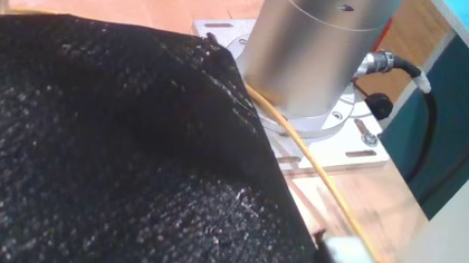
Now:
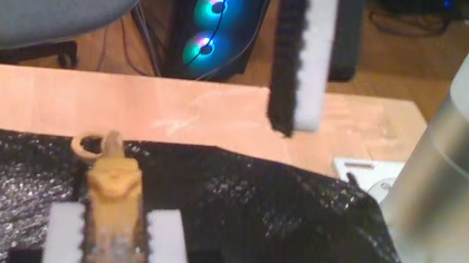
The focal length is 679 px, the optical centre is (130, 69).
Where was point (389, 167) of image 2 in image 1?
[247, 24]
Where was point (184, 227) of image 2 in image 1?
[35, 92]
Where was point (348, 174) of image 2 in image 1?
[208, 33]
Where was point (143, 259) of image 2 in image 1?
moved
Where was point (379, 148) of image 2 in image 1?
[237, 8]
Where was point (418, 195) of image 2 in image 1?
[270, 44]
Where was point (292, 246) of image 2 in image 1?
[147, 102]
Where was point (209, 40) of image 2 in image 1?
out of view
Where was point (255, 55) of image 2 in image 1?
out of view
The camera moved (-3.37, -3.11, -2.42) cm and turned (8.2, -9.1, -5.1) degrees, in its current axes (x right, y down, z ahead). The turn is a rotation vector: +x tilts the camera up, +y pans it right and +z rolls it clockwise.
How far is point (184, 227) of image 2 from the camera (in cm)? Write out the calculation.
Match in image 1: (35, 92)
Lens distortion: small
With the camera's turn undone = (35, 92) rotated by (-8.2, 9.1, 5.1) degrees = (137, 186)
Parallax in x = 137 − 184 = -47 px
Pixels from centre = 137 − 130 = 7 px
Depth = (focal length × move right − pixels from centre × move ahead) / parallax = (679 × (-3.37) − 7 × (-2.42)) / (-47) = (-2288.23 − (-16.94)) / (-47) = -2271.29 / (-47) = 48.3 cm
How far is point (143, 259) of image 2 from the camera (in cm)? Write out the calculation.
Match in image 1: it moved, so can't triangulate
Depth by eye ≈ 13.0 cm
